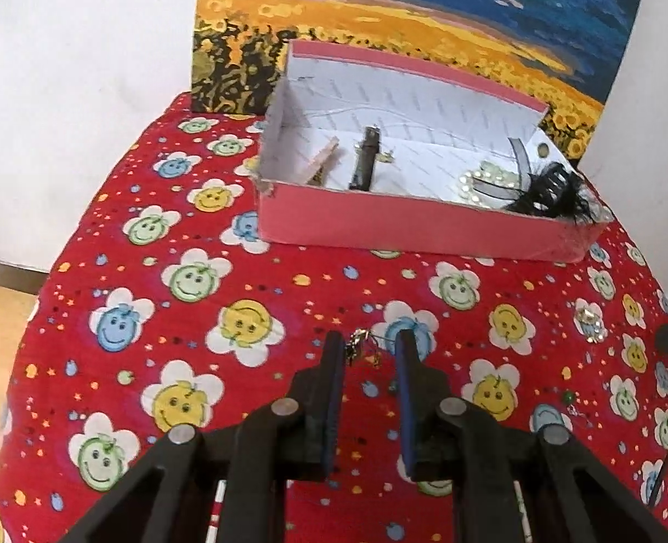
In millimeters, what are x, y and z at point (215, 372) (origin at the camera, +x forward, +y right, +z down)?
(154, -59, 49)

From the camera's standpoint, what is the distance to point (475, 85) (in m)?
0.270

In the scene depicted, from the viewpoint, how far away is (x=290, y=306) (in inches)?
7.21

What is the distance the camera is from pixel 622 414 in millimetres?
154

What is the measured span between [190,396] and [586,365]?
24.6cm

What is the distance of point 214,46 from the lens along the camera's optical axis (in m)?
0.266

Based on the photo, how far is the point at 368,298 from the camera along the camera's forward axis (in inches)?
7.62

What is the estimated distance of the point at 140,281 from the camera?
176 mm

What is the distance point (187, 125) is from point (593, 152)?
0.559 meters

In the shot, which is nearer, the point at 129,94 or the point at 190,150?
the point at 190,150

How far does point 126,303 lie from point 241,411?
0.091 meters

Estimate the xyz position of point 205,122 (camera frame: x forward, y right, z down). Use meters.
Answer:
(0.302, -0.134, -0.149)

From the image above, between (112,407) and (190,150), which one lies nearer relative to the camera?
(112,407)

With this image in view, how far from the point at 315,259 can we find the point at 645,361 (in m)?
0.285

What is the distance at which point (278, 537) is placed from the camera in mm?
49

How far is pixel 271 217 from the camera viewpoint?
0.192 meters

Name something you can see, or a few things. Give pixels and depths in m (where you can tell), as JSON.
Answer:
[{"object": "pinched earring", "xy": [361, 347]}, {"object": "pink box", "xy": [417, 232], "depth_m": 0.204}]

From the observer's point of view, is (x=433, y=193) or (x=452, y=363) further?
(x=433, y=193)
